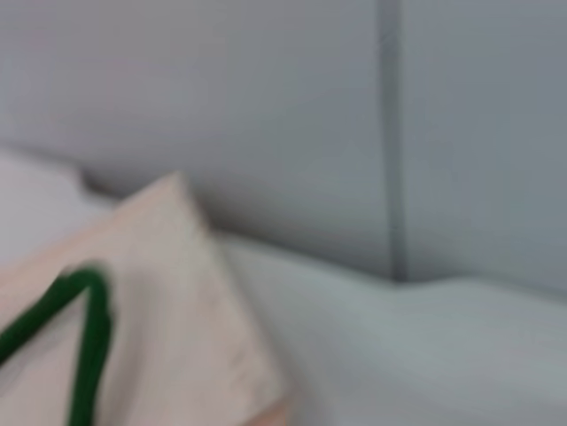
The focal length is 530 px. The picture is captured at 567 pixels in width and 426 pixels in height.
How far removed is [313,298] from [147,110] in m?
0.190

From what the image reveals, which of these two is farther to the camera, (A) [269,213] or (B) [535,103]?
(A) [269,213]

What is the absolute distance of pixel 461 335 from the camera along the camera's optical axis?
32.4 centimetres

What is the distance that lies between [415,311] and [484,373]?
0.054 metres

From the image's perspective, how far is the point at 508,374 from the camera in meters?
0.302

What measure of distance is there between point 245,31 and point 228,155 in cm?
10.7

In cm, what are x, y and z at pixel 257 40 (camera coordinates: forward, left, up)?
(31.6, 1.9, 10.2)

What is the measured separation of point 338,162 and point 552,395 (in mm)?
180

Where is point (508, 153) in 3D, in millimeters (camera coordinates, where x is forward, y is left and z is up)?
(292, -118, 33)

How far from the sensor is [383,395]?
30.7 centimetres

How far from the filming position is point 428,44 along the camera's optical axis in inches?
10.68

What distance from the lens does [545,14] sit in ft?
0.778

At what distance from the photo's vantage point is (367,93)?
1.011ft

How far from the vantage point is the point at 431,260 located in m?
0.378

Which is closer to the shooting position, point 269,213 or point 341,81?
point 341,81

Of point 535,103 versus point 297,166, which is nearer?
point 535,103

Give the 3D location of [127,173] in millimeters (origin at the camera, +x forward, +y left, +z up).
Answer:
(482, 145, 36)

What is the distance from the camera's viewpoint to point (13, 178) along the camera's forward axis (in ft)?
1.775

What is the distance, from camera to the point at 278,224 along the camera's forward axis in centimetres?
42.2

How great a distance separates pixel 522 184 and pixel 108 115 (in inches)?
12.48

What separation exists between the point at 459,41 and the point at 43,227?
0.380 meters
